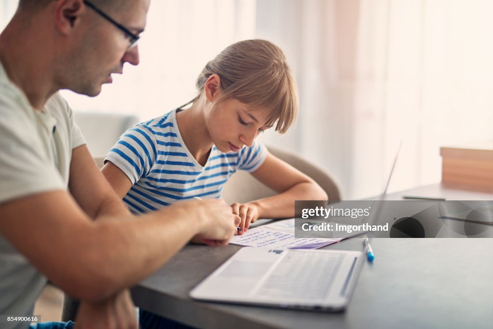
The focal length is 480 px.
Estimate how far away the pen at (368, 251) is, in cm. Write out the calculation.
Opposite edges: (365, 238), (372, 262)
Actual size parallel to the image plane ~ 5.3 cm
Size in pixels = sqrt((372 - 365)**2 + (262 - 238)**2) = 25 px
Distance from the camera = focal length * actual size / size in pixels = 480 * 5.3 / 25 = 101.8 cm
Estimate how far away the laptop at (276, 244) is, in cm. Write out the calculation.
Opposite edges: (189, 294), (387, 188)
Actual size parallel to the image plane ~ 37.5 cm
Size in pixels = sqrt((387 - 189)**2 + (294 - 188)**2) = 225 px
Distance from the camera = focal length * actual size / size in pixels = 480 * 37.5 / 225 = 80.0 cm
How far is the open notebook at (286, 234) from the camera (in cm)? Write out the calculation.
Opposite edges: (235, 235), (355, 235)
Actual size parallel to the image plane ~ 27.7 cm
Size in pixels = 355 - 235 = 120 px
Distance from the camera = focal length * actual size / size in pixels = 480 * 27.7 / 120 = 110.8 cm
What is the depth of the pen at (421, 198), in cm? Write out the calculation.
Opposite edges: (402, 197), (446, 199)
Actual size parallel to the image plane ~ 14.3 cm
Size in pixels = sqrt((446 - 402)**2 + (199 - 197)**2) = 44 px
Distance from the camera = focal length * actual size / size in pixels = 480 * 14.3 / 44 = 156.0 cm
